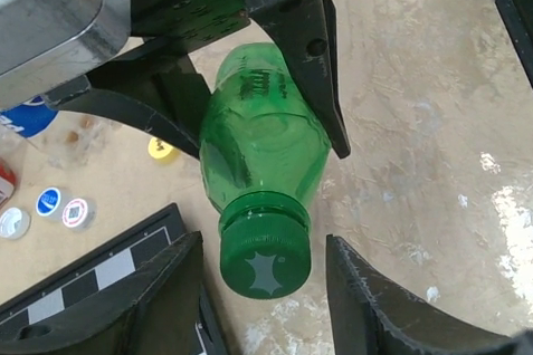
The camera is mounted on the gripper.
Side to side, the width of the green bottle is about five centimetres.
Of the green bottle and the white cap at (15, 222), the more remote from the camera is the white cap.
